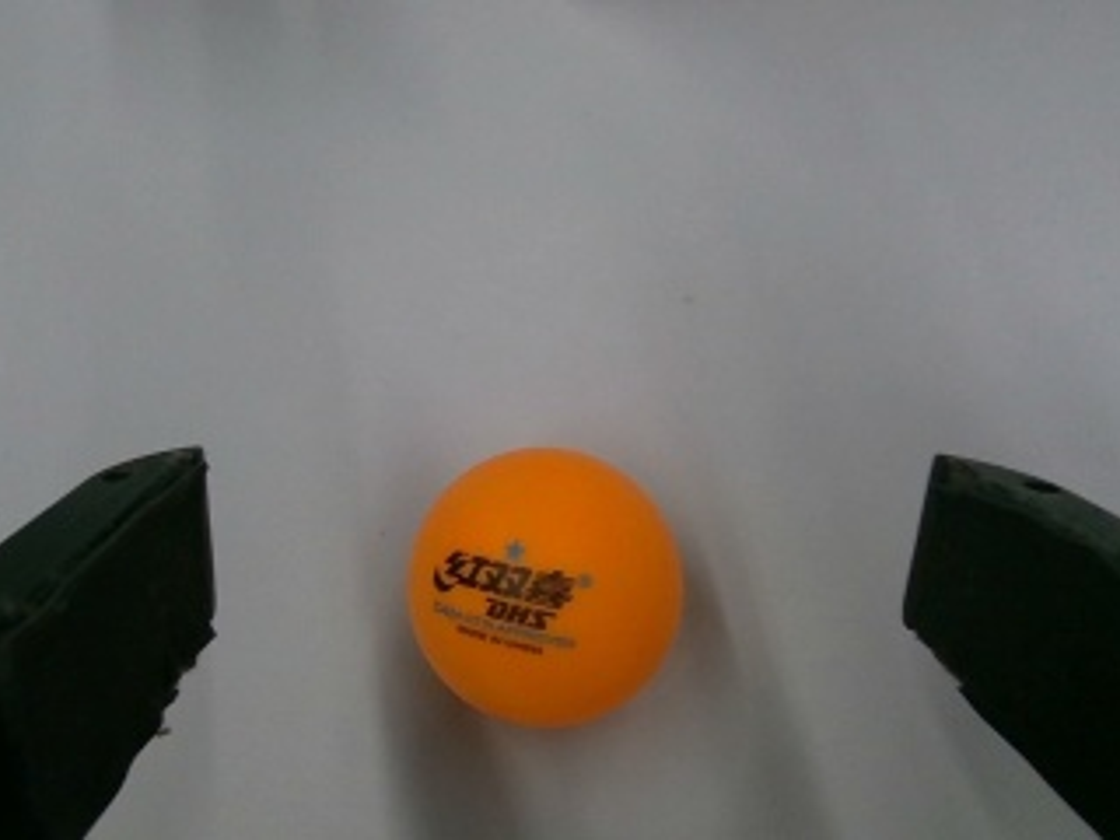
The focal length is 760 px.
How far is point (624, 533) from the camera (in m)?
0.102
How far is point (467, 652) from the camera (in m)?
0.100
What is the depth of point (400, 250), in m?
0.161
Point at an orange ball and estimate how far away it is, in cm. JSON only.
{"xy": [547, 579], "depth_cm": 9.6}
